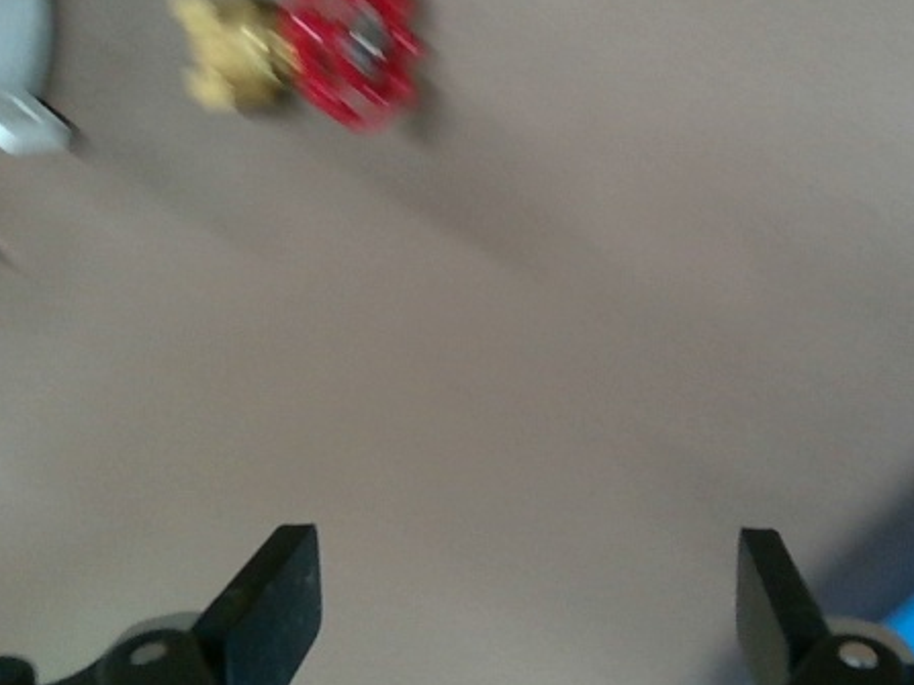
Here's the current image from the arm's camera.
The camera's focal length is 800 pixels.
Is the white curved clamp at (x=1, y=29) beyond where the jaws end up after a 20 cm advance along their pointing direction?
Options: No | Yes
No
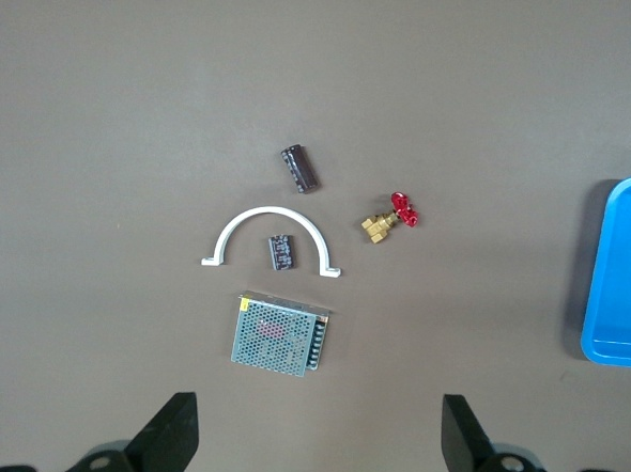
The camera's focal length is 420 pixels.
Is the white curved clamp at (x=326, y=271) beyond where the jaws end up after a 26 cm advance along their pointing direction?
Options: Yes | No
Yes
